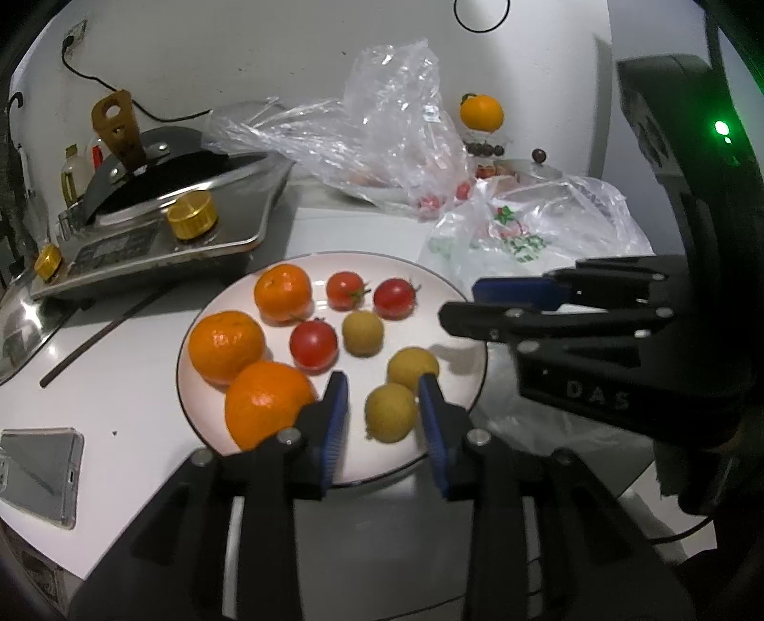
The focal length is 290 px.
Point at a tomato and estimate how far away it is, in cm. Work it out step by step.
Location: (314, 347)
Opposite edges: (308, 320), (319, 372)
Size in pixels = sqrt((319 - 308)**2 + (372 - 320)**2) = 53 px
Actual size ~ 2.9 cm
Depth = focal length * actual size / size in pixels = 290 * 2.9 / 53 = 15.9 cm
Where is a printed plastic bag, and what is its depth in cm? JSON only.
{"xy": [386, 143], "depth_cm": 33.5}
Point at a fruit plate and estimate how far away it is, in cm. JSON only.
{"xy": [367, 460], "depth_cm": 11.6}
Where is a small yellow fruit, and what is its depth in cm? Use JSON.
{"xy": [391, 404], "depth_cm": 11.5}
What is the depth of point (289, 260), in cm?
22.2
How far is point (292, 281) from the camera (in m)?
0.18
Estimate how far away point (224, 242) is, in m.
0.18
